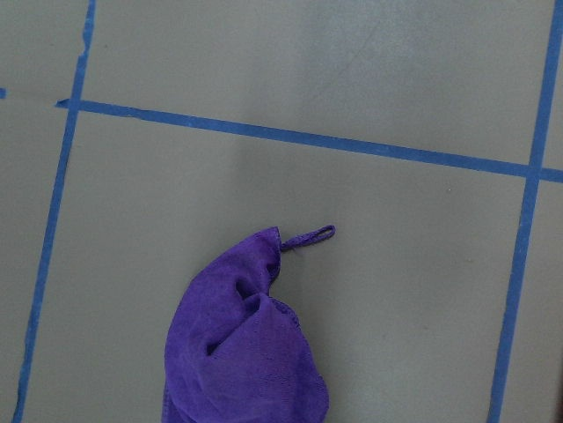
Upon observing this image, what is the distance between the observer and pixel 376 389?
0.33m

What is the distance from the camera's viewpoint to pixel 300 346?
315 mm

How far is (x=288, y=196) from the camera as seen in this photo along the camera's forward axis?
1.142 feet

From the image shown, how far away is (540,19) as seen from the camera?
12.93 inches

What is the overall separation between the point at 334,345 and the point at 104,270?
0.700ft

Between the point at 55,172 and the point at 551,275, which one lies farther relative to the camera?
the point at 55,172

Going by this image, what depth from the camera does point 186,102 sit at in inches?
14.22

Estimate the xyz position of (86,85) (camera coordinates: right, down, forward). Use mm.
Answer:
(-180, -115, 373)

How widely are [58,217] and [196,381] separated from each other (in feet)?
0.65

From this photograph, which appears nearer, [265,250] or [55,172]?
[265,250]

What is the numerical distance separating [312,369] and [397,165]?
17.9 cm

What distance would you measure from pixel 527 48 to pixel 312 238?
23.3 cm

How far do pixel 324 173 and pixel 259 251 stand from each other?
8.6 centimetres

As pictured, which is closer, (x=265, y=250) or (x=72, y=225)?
(x=265, y=250)

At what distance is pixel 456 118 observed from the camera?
0.33m

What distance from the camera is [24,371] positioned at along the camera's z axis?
0.37 metres

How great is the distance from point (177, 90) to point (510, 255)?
0.31 metres

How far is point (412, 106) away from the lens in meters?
0.34

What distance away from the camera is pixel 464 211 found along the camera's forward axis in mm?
330

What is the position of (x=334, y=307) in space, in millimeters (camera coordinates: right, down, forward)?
(44, 82, 340)

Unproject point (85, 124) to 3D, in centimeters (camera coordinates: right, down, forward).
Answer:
(-18.0, -7.8, 37.1)
